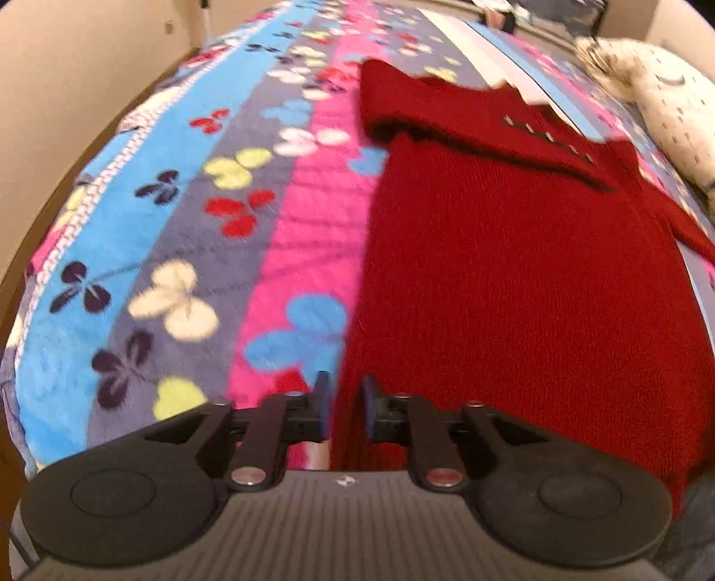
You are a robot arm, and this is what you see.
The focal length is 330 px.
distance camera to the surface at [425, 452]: 7 cm
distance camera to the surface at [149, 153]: 31 cm
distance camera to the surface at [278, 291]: 23 cm
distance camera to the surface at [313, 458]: 17 cm
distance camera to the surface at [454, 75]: 54 cm
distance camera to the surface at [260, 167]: 30 cm
